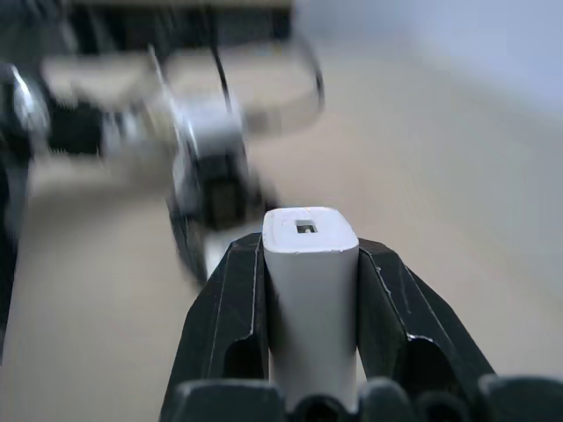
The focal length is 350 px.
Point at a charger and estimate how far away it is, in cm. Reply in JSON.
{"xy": [310, 291], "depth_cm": 7.4}
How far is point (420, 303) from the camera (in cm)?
6.4
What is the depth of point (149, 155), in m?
0.345
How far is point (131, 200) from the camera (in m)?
0.342
